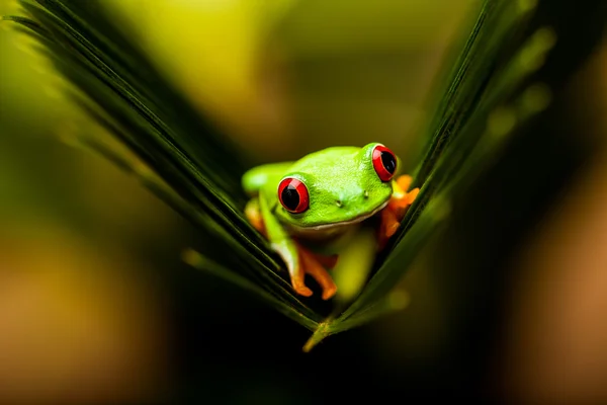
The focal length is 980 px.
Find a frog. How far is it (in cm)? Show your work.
Pixel: (326, 207)
Edges: (261, 233), (405, 174)
Apparent size = √((405 − 261)² + (233 − 174)²) = 156 px
Physical size ≈ 2.5 cm
Distance = focal length × physical size ÷ apparent size = 980 × 2.5 ÷ 156 = 15.7 cm
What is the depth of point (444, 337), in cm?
19.4
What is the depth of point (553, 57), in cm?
18.6
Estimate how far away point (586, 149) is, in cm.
19.3
